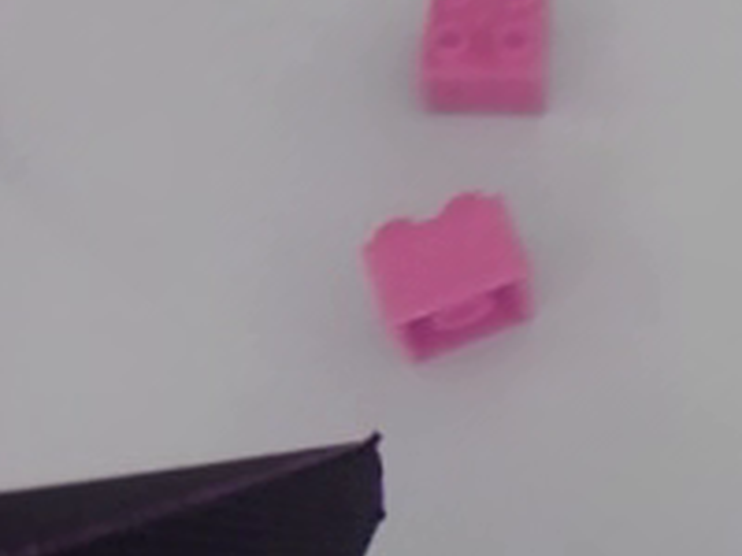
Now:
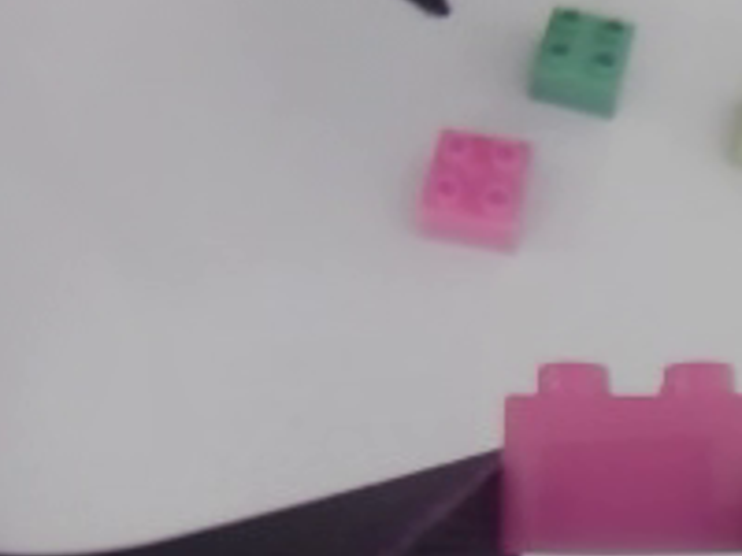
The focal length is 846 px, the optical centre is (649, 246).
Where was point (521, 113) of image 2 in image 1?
out of view
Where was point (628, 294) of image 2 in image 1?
[694, 142]
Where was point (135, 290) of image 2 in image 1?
[93, 229]
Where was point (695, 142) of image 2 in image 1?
out of view
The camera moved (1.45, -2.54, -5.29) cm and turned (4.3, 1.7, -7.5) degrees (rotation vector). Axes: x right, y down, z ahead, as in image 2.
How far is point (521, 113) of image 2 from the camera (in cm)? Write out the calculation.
Same point in image 1: out of view, so can't triangulate
Depth ≈ 30.0 cm
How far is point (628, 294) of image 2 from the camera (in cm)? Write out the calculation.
Same point in image 1: (694, 142)
Lens distortion: small
Corrected for the turn = (694, 142) rotated by (-4.3, -1.7, 7.5) degrees = (678, 211)
Parallax in y = 211 − 294 = -83 px
Pixels from centre = 211 − 246 = -35 px
Depth = (focal length × move down − pixels from centre × move ahead) ÷ parallax = (846 × (-2.54) − (-35) × (-5.29)) ÷ (-83) = (-2148.84 − 185.15) ÷ (-83) = -2333.99 ÷ (-83) = 28.1 cm
